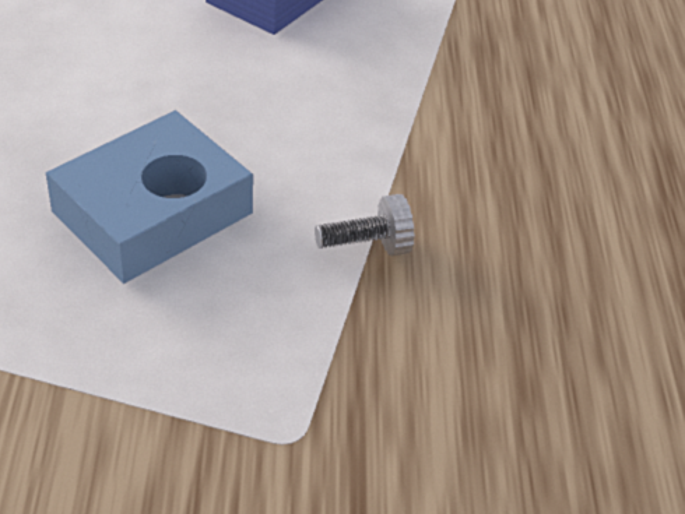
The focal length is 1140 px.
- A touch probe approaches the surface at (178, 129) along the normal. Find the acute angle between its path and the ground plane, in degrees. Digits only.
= 90
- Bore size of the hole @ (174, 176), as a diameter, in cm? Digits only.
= 2.6
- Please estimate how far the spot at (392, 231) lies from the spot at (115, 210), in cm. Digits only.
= 10.8
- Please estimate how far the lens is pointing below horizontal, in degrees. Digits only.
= 45
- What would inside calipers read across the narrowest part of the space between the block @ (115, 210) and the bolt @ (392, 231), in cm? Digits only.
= 3.2
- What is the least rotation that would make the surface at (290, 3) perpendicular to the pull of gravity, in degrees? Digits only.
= 90
